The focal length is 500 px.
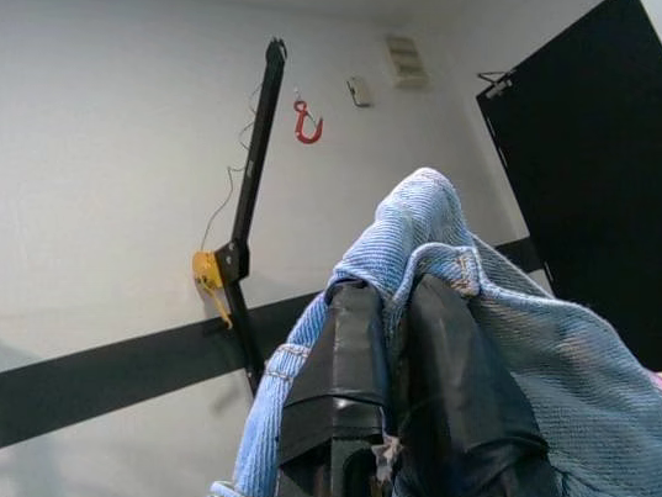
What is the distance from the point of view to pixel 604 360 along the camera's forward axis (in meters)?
0.111

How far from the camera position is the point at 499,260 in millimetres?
125

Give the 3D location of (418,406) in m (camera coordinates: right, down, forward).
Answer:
(0.013, 0.023, 0.074)

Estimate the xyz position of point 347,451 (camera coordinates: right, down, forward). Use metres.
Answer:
(0.002, 0.026, 0.064)

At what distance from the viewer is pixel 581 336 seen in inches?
4.42

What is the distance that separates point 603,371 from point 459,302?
0.145 ft

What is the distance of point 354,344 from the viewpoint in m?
0.075

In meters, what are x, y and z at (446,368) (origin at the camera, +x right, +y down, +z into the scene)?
(0.017, 0.017, 0.074)

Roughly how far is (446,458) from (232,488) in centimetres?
4.9

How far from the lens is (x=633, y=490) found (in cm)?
9.9

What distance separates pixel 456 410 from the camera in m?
0.069

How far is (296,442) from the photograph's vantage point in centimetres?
6.9

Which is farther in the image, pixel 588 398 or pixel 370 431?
pixel 588 398

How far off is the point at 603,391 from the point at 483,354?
0.039 m

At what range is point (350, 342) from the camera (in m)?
0.076

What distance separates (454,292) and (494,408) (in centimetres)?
2.7

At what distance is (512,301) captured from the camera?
3.93 inches

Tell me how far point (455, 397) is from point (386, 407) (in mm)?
10

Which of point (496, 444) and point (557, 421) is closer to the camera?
point (496, 444)

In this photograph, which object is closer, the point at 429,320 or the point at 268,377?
the point at 429,320
